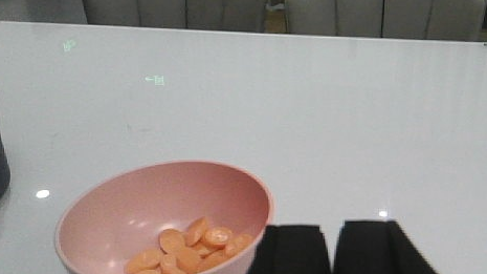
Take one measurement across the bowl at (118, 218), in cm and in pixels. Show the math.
True span ≈ 12.4 cm
Opposite edges: (65, 267), (272, 215)
Span in the image = √((272 - 65)² + (267 - 215)²) = 213 px
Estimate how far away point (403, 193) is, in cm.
46.4
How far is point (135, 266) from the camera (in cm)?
35.8
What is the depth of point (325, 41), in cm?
87.7
